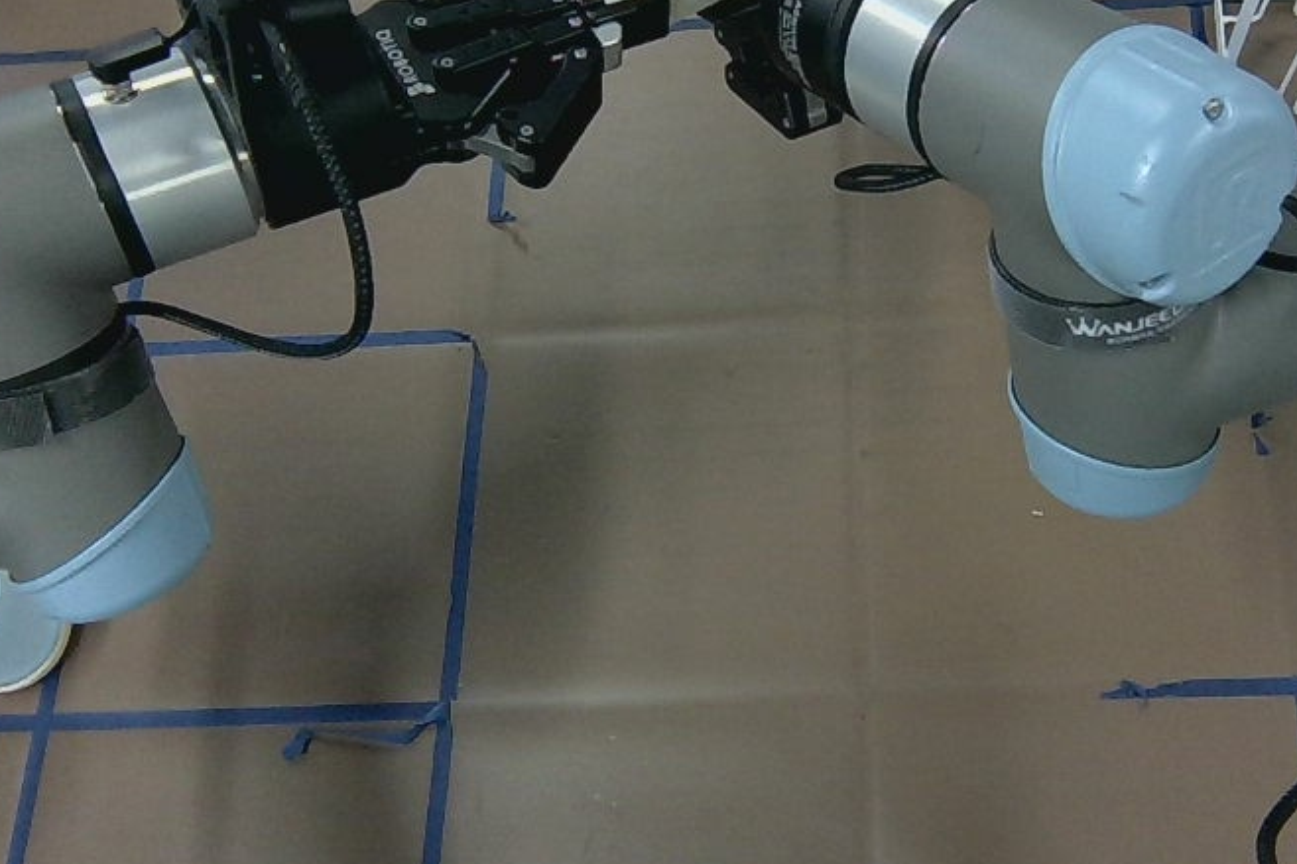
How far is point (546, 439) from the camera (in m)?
0.864
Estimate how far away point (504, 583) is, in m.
0.828
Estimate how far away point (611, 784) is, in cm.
77.4
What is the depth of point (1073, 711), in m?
0.776
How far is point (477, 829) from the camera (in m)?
0.768
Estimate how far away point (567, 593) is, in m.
0.824
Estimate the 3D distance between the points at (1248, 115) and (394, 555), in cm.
61.8
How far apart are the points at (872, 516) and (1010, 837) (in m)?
0.197
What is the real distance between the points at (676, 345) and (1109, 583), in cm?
30.6
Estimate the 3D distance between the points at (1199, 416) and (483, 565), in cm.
49.5
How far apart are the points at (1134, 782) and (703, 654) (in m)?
0.253
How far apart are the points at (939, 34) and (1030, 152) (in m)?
0.061
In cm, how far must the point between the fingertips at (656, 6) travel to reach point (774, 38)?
9.0
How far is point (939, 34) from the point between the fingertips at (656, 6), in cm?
18.5
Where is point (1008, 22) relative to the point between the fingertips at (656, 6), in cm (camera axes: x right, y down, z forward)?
13.2, 4.3, -15.5
